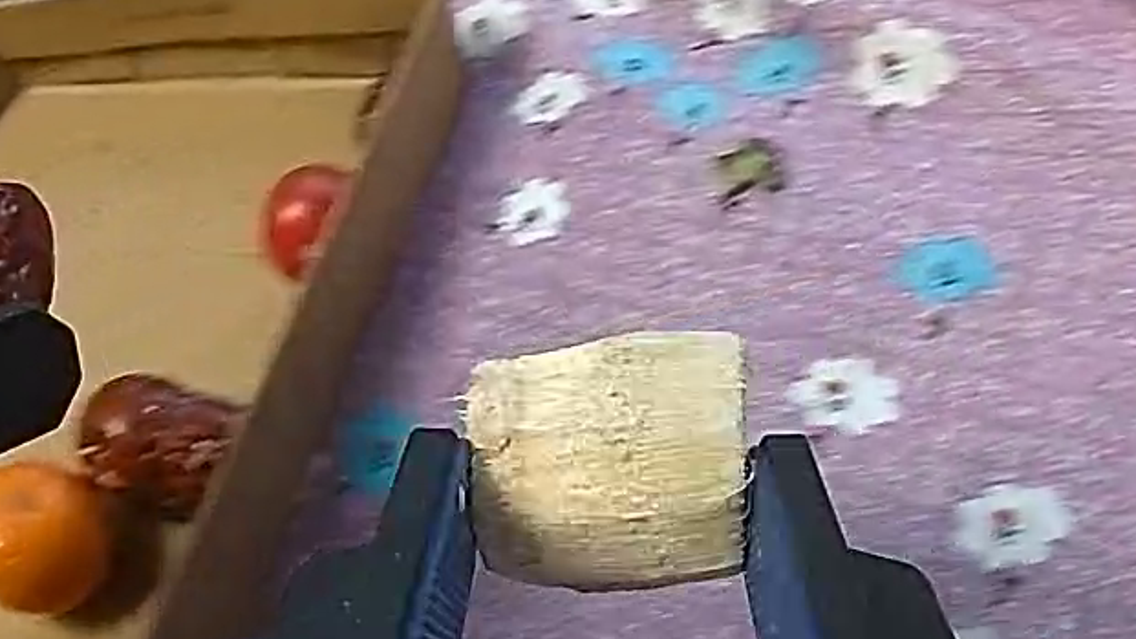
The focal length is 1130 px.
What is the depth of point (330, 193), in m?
0.270
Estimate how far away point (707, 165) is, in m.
0.277
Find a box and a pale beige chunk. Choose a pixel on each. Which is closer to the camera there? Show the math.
Box: at (372, 196), depth ~ 27.3 cm
Pale beige chunk: at (610, 462), depth ~ 11.7 cm
Compare the depths: 11.7 < 27.3
Closer: pale beige chunk
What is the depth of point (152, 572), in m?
0.230
